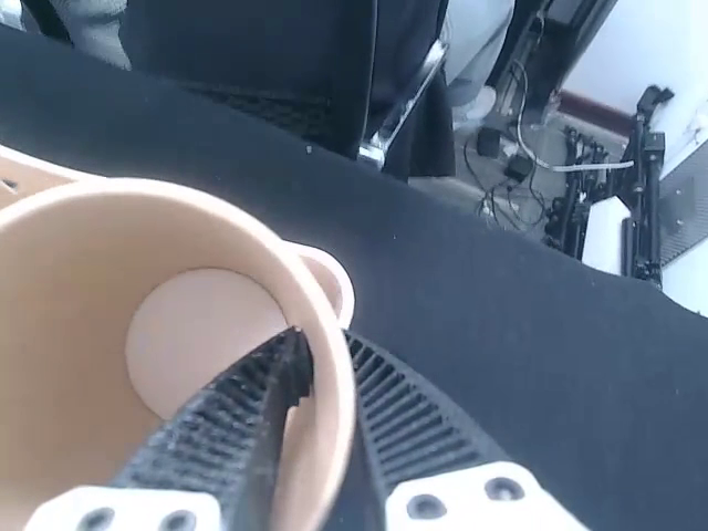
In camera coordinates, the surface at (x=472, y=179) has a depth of 1.665 metres.
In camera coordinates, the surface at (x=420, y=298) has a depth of 0.333 metres.
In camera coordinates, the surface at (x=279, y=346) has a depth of 0.118 metres.
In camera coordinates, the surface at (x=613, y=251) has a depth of 1.310 metres.
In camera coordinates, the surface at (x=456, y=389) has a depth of 0.306 metres.
